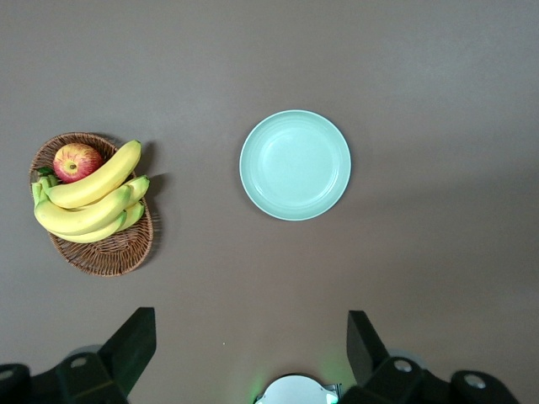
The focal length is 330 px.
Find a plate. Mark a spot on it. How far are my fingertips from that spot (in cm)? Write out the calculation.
Where the fingertips would meet: pixel (251, 329), depth ≈ 16.4 cm
Plate: pixel (296, 164), depth ≈ 60.7 cm
Ahead = object depth - fingertip depth = 60.7 - 16.4 = 44.3 cm
Right of the fingertips ≈ 5.5 cm
Down from the fingertips ≈ -13.9 cm
Straight-line distance = √(ahead² + right² + down²) = √(44.3² + 5.5² + (-13.9)²) = 46.8 cm
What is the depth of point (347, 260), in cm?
65.1
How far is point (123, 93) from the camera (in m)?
0.590
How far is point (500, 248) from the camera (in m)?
0.637
